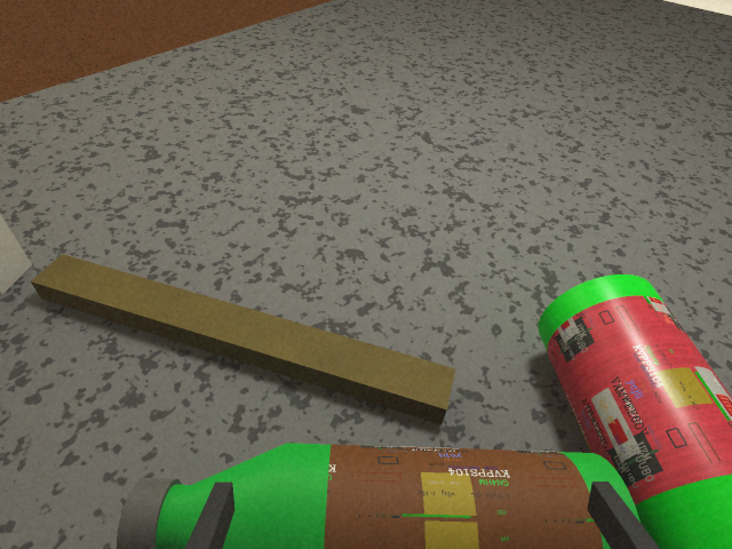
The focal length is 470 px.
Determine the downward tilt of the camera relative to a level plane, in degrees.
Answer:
about 45 degrees
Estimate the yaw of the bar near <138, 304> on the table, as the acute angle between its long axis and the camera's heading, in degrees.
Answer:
about 76 degrees
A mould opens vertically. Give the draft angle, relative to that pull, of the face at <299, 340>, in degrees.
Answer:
about 90 degrees
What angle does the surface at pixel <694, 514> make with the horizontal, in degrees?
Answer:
about 46 degrees
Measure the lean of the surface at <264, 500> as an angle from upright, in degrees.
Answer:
about 65 degrees
